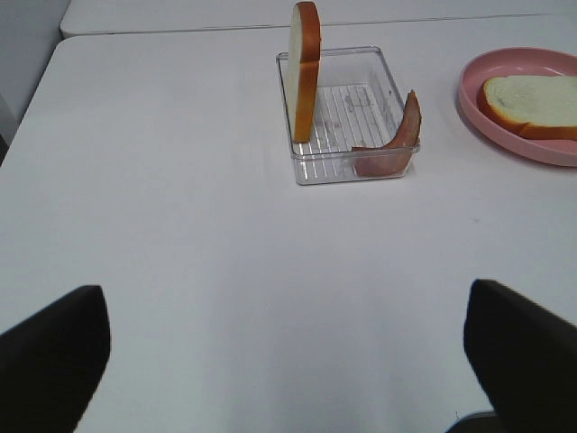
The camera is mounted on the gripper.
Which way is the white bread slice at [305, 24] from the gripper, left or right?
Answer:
Right, no doubt.
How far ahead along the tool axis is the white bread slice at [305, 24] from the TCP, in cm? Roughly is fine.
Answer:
Around 38 cm forward.
